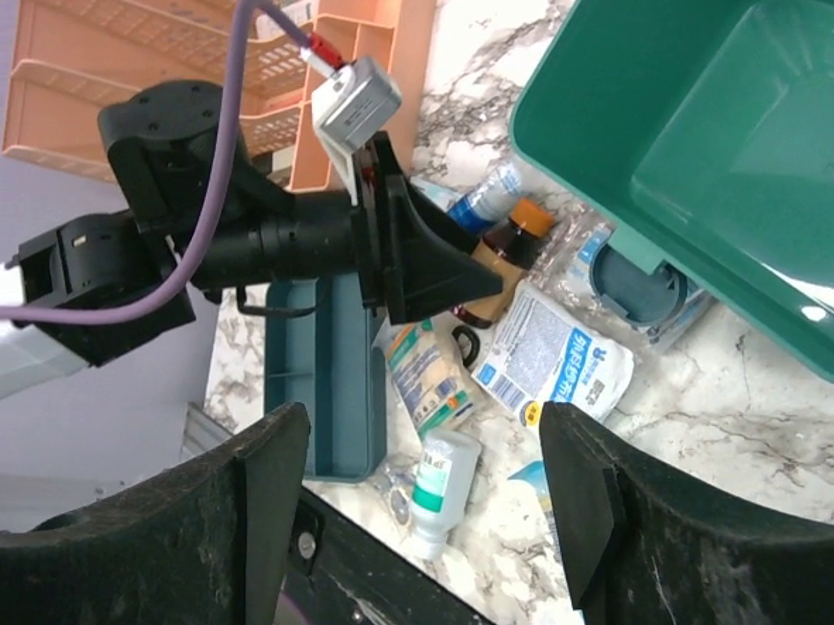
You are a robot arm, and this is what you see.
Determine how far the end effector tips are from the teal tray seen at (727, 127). Approximately 294 mm.
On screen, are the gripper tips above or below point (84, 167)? Below.
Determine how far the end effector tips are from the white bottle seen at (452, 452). Approximately 281 mm.
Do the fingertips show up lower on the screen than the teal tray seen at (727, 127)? Yes.
